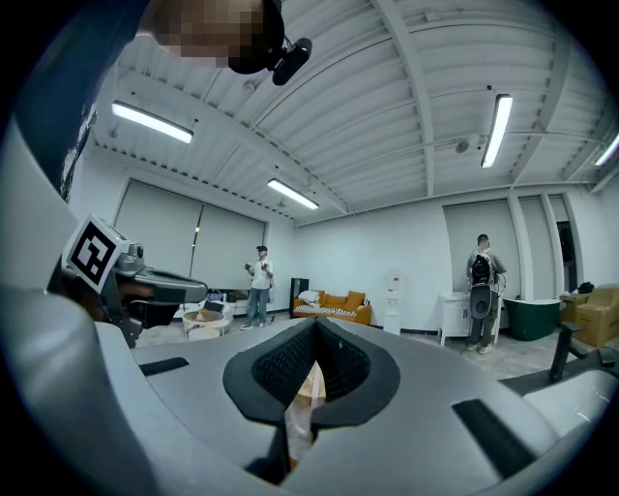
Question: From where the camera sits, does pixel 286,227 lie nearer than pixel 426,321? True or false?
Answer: False

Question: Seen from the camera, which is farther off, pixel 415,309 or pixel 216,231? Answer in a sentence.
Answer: Pixel 216,231, it's more distant.

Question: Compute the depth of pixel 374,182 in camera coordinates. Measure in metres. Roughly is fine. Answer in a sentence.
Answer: Its depth is about 2.5 meters.

